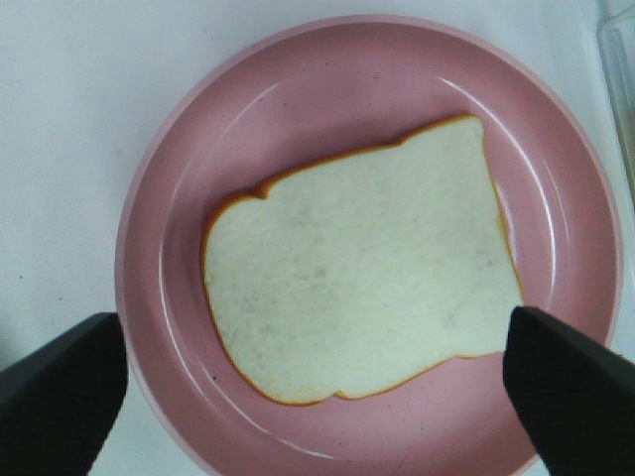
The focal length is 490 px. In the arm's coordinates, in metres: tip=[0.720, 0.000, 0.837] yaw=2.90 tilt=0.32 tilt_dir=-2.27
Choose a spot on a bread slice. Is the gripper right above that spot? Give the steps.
Bread slice: pixel (367, 273)
Going straight down, the gripper lands at: (283, 279)
Gap right in the image ≈ 0.034 m
Gap up in the image ≈ 0.003 m
Image right, in the arm's axes = (cos(yaw), sin(yaw)) = (cos(2.90), sin(2.90)) = (-0.971, 0.239)
Image up, in the arm's axes = (-sin(yaw), cos(yaw)) = (-0.239, -0.971)
Move = gap right * image right + gap up * image up = 0.034 * (-0.971, 0.239) + 0.003 * (-0.239, -0.971) = (-0.034, 0.005) m
Goal = tip + move = (0.720, 0.000) + (-0.034, 0.005) = (0.686, 0.005) m
Distance to move = sqrt((-0.034)^2 + 0.005^2) = 0.034 m
Lined up (within 0.02 m)? 0.034 >= 0.02, so no
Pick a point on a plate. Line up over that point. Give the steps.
Plate: pixel (331, 86)
Going straight down, the gripper lands at: (283, 279)
Gap right in the image ≈ 0.022 m
Gap up in the image ≈ 0.082 m
Image right, in the arm's axes = (cos(yaw), sin(yaw)) = (cos(2.90), sin(2.90)) = (-0.971, 0.239)
Image up, in the arm's axes = (-sin(yaw), cos(yaw)) = (-0.239, -0.971)
Move = gap right * image right + gap up * image up = 0.022 * (-0.971, 0.239) + 0.082 * (-0.239, -0.971) = (-0.041, -0.074) m
Goal = tip + move = (0.720, 0.000) + (-0.041, -0.074) = (0.679, -0.074) m
Distance to move = sqrt((-0.041)^2 + (-0.074)^2) = 0.085 m
Lined up already (within 0.02 m)? 0.085 >= 0.02, so no
